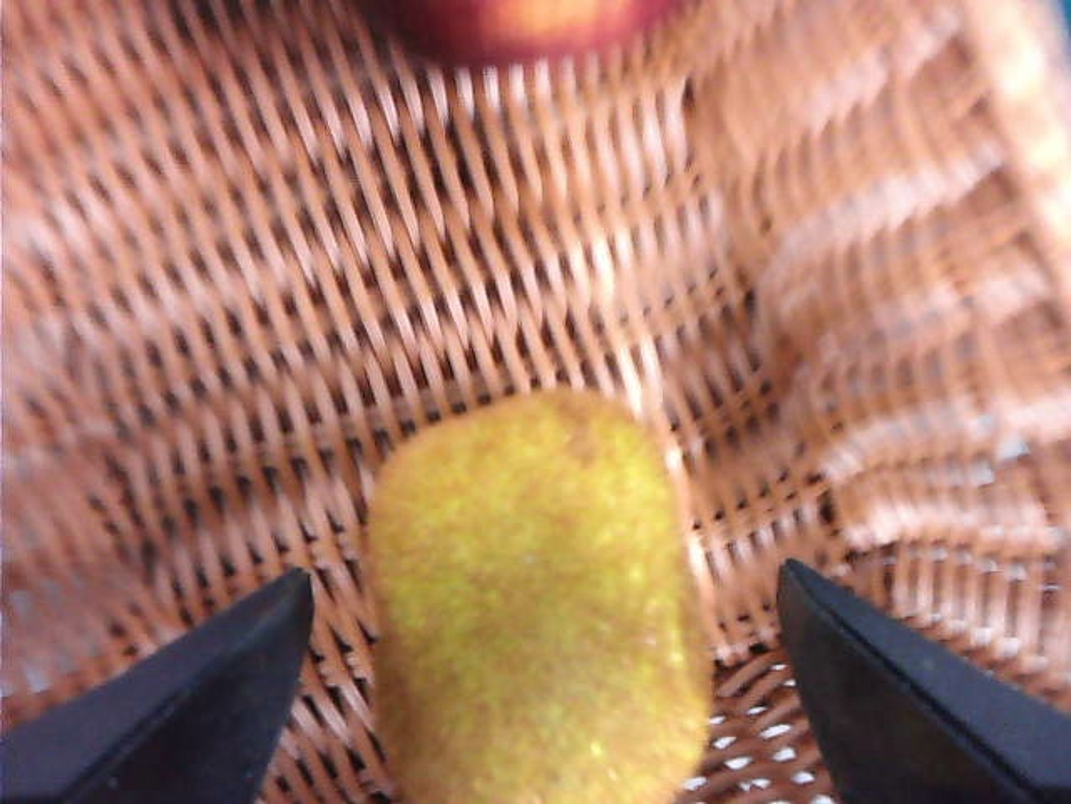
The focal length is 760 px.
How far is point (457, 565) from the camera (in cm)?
10.9
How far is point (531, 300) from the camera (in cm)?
15.6
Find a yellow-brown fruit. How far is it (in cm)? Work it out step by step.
Location: (536, 603)
Edges: (377, 613), (697, 589)
Size in pixels = √((697 − 377)² + (613 − 589)²) = 321 px
True size ≈ 4.9 cm
Distance from the camera = focal length × true size ÷ size in pixels = 760 × 4.9 ÷ 321 = 11.6 cm
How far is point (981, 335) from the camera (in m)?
0.122
